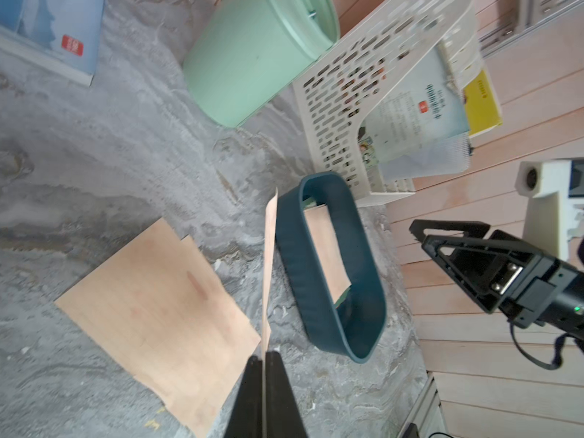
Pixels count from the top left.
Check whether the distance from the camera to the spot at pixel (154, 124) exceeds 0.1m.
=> yes
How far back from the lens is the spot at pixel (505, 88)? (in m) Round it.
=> I'd say 0.63m.
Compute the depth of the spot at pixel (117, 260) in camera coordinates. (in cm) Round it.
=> Somewhere near 19cm.
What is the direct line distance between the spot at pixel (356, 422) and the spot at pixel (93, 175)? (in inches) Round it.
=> Looks like 18in.
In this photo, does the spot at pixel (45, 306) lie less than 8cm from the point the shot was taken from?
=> no
